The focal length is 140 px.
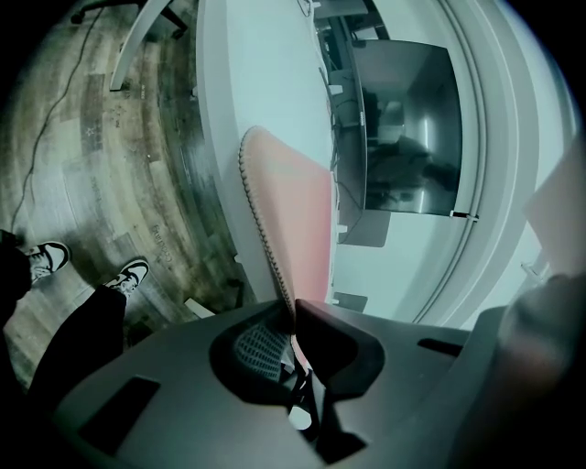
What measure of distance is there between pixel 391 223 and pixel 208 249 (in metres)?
1.253

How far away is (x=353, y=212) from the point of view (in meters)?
0.622

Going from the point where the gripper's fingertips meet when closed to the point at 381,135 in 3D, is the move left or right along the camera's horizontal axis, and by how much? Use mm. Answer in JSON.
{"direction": "right", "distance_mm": 272}

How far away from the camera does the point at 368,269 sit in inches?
41.82

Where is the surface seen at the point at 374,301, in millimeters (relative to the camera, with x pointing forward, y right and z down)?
(1206, 826, 700)

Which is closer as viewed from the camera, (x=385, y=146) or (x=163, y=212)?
(x=385, y=146)

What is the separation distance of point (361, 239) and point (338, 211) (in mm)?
191

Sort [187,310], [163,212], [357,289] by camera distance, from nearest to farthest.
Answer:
[163,212] → [187,310] → [357,289]

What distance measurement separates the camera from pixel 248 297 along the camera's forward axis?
1.222 metres

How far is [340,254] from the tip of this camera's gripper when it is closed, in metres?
1.046

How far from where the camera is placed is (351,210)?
624mm

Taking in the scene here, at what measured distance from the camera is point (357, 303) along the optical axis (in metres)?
0.899

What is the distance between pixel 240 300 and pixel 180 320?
1.463 feet

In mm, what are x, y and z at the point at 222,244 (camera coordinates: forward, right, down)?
(956, -520, 84)

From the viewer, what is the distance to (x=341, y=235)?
2.293 feet

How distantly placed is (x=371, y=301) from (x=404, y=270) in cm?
48.6

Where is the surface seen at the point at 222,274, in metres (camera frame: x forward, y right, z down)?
(0.964, -0.535, 0.315)

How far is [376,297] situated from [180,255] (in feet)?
5.327

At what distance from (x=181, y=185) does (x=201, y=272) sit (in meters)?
0.552

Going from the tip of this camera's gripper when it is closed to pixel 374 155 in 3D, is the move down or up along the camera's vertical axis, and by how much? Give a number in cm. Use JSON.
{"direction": "up", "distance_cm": 30.8}

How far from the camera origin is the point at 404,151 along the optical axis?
338 millimetres

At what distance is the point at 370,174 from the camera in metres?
0.419

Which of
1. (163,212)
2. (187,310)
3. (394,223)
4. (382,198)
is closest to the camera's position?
(382,198)

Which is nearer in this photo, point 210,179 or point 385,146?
point 385,146

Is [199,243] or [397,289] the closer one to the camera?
[199,243]

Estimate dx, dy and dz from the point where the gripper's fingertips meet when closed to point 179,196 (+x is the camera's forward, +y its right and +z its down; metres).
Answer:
(0.524, -0.632, -0.253)

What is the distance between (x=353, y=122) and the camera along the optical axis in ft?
1.386
